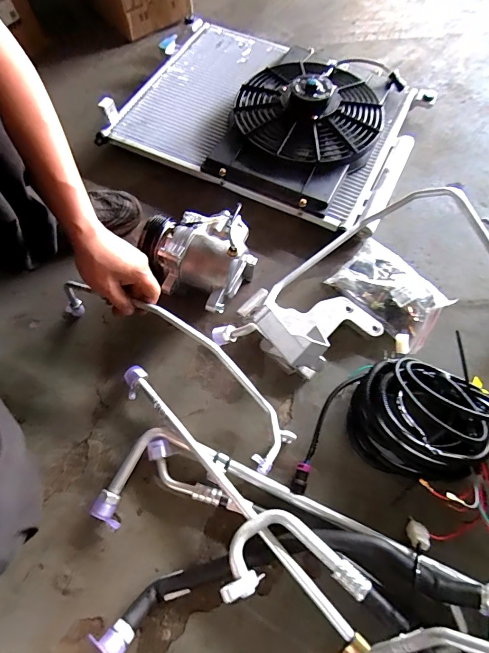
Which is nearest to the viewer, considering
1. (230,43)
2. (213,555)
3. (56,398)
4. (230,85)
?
(213,555)

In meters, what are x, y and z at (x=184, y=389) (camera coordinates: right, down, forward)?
(-0.090, 0.095, 0.556)

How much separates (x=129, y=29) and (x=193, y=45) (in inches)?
8.36

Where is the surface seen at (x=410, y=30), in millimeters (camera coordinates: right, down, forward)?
(416, -741, 927)

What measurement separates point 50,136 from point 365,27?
0.92m

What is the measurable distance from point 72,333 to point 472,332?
640 millimetres

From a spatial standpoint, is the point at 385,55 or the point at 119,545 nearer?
the point at 119,545

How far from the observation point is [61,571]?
455 mm

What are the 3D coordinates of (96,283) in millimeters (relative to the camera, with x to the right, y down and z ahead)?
(-184, -54, 460)

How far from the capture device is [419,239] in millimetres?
670

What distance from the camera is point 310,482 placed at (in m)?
0.50

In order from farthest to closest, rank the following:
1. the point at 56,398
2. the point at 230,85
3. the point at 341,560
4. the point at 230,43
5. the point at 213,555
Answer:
the point at 230,43, the point at 230,85, the point at 56,398, the point at 213,555, the point at 341,560

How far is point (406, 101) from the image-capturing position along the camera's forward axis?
0.79 m

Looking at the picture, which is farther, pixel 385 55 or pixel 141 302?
pixel 385 55

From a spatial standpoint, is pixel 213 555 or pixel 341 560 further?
pixel 213 555

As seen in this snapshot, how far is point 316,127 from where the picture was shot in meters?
0.69

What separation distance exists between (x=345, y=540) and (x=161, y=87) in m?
0.91

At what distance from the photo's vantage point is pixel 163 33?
0.87 metres

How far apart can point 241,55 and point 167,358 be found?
0.73 metres

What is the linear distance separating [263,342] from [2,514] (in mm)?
375

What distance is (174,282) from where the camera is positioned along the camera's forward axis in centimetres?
56.7

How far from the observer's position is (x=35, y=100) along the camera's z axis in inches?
15.80

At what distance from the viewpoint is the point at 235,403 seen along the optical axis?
551mm
